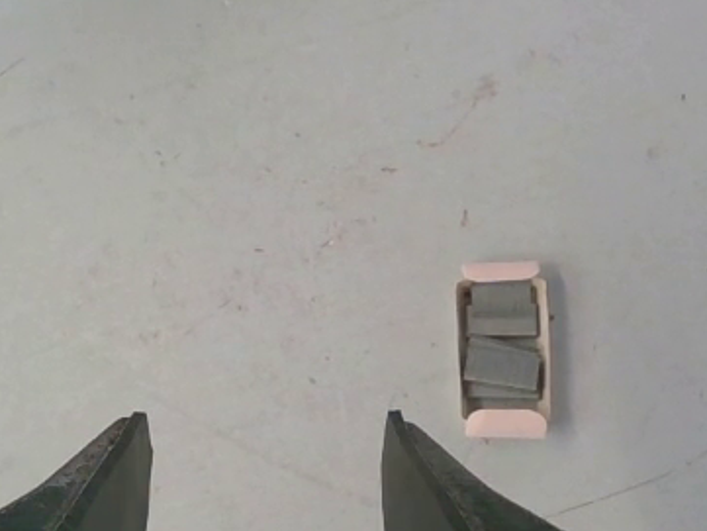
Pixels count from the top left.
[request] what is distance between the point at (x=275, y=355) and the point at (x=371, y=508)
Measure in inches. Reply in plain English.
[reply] distance from the point at (x=275, y=355) to the point at (x=371, y=508) is roughly 2.8 in
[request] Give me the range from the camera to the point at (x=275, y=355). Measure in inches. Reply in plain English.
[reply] Measured from the camera, the point at (x=275, y=355) is 13.4 in away.
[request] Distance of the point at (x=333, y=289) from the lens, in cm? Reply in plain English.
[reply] Measured from the camera, the point at (x=333, y=289) is 34.5 cm away.
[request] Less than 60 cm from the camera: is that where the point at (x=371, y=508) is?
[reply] Yes.
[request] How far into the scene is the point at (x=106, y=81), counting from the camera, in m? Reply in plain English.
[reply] The point at (x=106, y=81) is at a depth of 0.383 m.
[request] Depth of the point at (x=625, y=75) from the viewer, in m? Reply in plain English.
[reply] In this image, the depth of the point at (x=625, y=75) is roughly 0.359 m.
